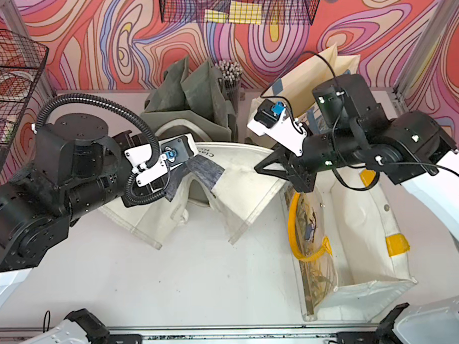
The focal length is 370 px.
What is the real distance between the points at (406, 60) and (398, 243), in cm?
72.0
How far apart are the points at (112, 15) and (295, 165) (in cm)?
75.4
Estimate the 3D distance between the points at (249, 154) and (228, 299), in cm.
40.8
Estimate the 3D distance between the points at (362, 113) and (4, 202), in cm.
43.7
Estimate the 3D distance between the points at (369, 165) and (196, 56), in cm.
79.3
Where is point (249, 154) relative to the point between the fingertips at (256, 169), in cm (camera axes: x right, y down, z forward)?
-1.3, -2.8, -1.5
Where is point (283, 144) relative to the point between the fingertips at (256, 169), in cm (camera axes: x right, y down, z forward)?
2.9, -4.9, -8.9
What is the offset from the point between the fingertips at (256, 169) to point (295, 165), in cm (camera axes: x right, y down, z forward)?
4.6, -1.7, -9.6
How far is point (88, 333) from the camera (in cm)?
64.1
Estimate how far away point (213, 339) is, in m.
0.780
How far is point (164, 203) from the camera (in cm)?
77.9
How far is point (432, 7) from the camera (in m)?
1.041
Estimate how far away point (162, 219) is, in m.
0.793
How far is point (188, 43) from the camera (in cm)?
113.9
